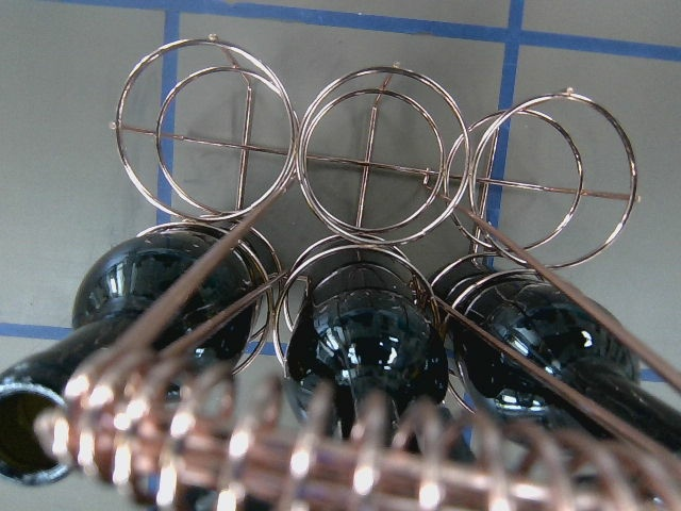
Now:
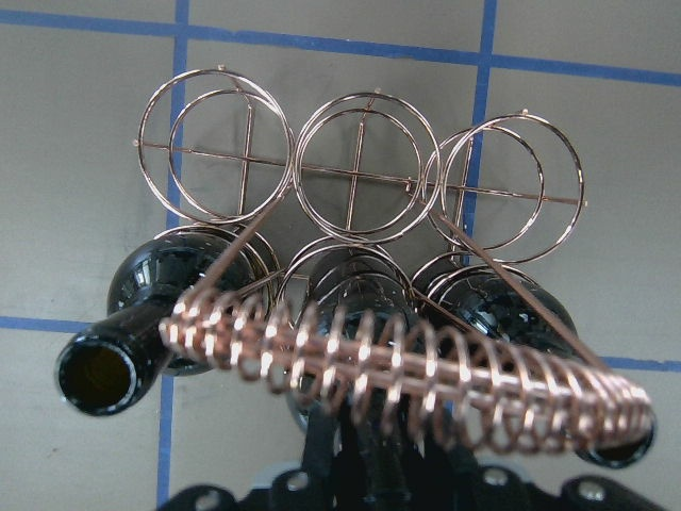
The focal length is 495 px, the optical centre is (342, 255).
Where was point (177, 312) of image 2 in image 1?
[74, 393]
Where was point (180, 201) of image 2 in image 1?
[170, 194]
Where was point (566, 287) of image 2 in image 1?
[601, 292]
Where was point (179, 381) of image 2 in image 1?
hidden
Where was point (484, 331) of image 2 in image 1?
[524, 351]
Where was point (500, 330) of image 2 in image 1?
[544, 349]
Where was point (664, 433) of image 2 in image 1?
out of view
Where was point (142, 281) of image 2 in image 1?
[114, 290]
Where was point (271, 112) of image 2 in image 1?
[273, 93]
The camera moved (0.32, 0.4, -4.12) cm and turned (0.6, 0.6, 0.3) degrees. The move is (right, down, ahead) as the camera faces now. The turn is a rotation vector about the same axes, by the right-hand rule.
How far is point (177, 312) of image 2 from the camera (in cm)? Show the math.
In image 1: (74, 393)
Lens distortion: small
Corrected for the turn = (74, 393) rotated by (-0.6, -0.6, -0.3) degrees = (67, 401)
Disparity in x = 67 − 177 = -110 px
Pixels from centre = 67 − 342 = -275 px
Depth = (focal length × move right − pixels from centre × move ahead) ÷ disparity = (495 × 0.32 − (-275) × (-4.12)) ÷ (-110) = (158.4 − 1133) ÷ (-110) = -974.6 ÷ (-110) = 8.9 cm
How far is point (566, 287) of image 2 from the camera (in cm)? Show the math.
In image 1: (601, 292)
Lens distortion: small
Corrected for the turn = (601, 292) rotated by (-0.6, -0.6, -0.3) degrees = (595, 296)
Disparity in x = 595 − 566 = 29 px
Pixels from centre = 595 − 342 = 253 px
Depth = (focal length × move right − pixels from centre × move ahead) ÷ disparity = (495 × 0.32 − 253 × (-4.12)) ÷ 29 = (158.4 − (-1042.36)) ÷ 29 = 1200.76 ÷ 29 = 41.4 cm
